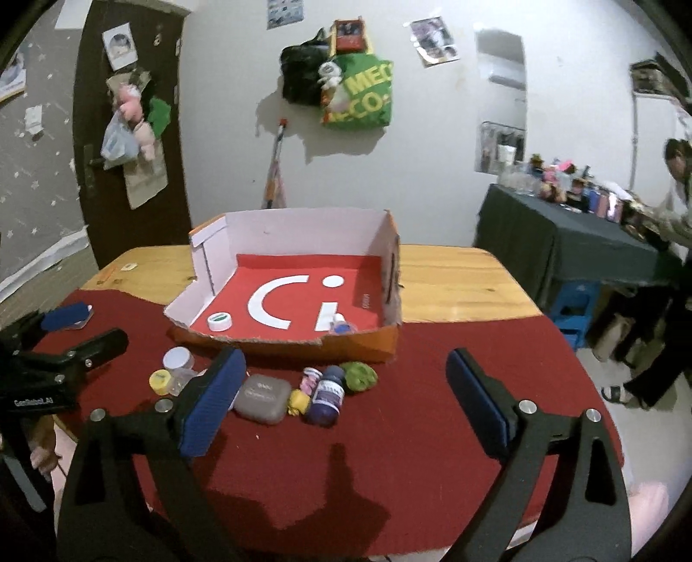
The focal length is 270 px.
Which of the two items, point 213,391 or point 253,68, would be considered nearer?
point 213,391

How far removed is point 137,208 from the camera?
109.4 centimetres

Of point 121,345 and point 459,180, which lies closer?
point 121,345

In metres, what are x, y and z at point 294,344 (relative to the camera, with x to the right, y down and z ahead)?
(-0.045, 0.063, 0.236)

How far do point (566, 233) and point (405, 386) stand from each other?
0.796 metres

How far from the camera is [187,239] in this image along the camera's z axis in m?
1.599

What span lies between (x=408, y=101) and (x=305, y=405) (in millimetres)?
1364

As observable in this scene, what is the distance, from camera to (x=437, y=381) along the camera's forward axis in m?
0.247

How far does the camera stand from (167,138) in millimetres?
1204

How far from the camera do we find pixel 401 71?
1.019 m

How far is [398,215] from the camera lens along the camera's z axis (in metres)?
1.407

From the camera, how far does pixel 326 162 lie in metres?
1.321

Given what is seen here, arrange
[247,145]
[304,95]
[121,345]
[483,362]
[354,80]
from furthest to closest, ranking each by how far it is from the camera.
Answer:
[247,145] → [304,95] → [354,80] → [483,362] → [121,345]

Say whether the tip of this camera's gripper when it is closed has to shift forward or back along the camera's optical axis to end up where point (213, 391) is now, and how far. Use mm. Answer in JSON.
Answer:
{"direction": "back", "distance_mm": 50}

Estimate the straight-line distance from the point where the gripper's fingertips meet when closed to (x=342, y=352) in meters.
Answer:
0.135

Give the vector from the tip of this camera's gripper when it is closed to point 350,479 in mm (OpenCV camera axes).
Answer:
(4, 121, 34)

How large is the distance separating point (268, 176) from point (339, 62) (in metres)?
0.744

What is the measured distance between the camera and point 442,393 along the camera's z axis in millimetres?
234

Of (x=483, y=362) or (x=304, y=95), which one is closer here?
(x=483, y=362)

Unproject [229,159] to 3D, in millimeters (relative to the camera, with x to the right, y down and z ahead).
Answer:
(-674, -690, 1375)

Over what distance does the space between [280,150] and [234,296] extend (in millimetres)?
1138

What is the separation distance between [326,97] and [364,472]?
1.283m

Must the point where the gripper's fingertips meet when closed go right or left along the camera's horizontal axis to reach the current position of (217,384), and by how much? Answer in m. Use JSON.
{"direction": "left", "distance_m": 0.046}

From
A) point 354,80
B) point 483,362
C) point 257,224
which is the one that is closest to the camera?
point 483,362

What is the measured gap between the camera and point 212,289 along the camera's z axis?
391 mm

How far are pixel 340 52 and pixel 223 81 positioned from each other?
0.722 m

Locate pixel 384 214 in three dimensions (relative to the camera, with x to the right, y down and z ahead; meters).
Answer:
(0.063, -0.095, 0.401)
